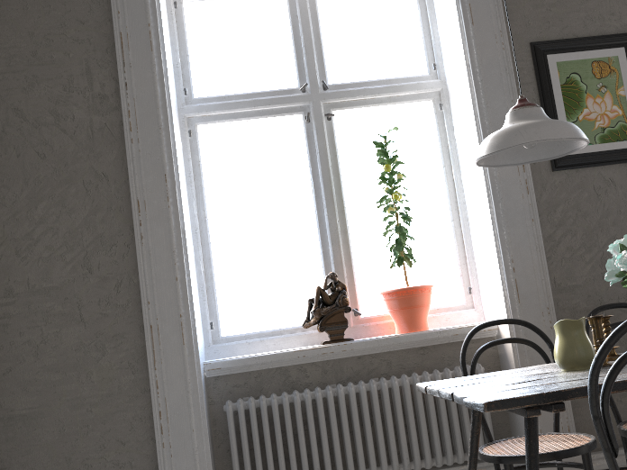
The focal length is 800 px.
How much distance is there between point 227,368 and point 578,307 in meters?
1.59

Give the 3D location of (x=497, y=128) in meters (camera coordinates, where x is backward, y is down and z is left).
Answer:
(-3.58, -0.48, -0.84)

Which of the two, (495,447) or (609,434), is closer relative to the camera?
(609,434)

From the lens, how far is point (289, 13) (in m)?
4.03

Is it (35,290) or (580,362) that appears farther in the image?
(35,290)

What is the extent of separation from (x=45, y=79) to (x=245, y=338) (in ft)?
4.83

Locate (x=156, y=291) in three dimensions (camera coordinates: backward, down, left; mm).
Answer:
(-3387, 236, 659)

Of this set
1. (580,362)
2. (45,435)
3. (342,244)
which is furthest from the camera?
(342,244)

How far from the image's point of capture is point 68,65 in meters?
3.52

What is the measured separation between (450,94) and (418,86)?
17 centimetres

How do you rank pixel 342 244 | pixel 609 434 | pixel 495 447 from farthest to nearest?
pixel 342 244
pixel 495 447
pixel 609 434

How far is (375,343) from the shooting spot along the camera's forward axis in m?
3.61

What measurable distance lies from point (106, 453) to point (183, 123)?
1556mm

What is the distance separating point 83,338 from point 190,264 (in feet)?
1.76

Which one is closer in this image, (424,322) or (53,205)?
(53,205)

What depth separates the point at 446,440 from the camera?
3524 millimetres

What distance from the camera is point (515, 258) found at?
11.5 feet

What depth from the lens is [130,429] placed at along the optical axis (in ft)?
11.0

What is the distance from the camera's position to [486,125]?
11.7ft

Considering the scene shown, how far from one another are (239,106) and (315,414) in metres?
1.52

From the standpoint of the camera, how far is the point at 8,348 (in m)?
3.35

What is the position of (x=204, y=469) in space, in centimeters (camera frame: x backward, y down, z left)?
(-331, 96, 44)

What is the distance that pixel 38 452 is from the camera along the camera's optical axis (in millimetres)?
3304
